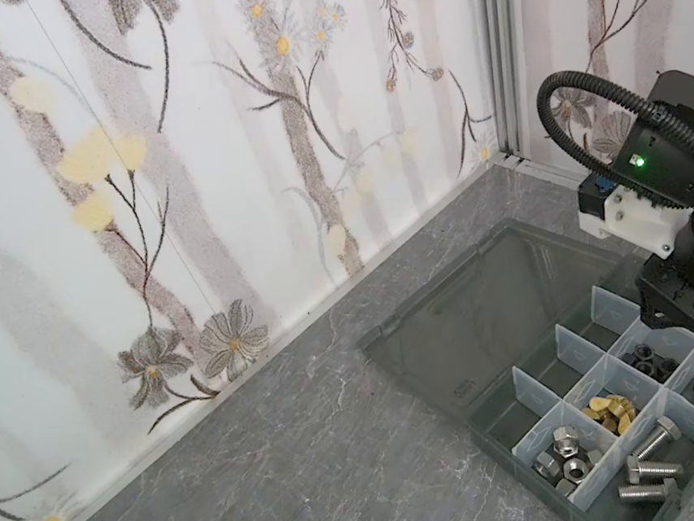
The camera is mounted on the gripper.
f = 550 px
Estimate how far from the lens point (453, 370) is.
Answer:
approx. 636 millimetres
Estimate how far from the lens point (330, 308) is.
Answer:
approx. 765 millimetres
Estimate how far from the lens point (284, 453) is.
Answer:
approx. 618 millimetres
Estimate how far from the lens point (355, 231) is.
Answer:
approx. 822 millimetres
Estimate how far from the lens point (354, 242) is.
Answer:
approx. 830 millimetres
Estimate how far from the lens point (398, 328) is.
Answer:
approx. 705 millimetres
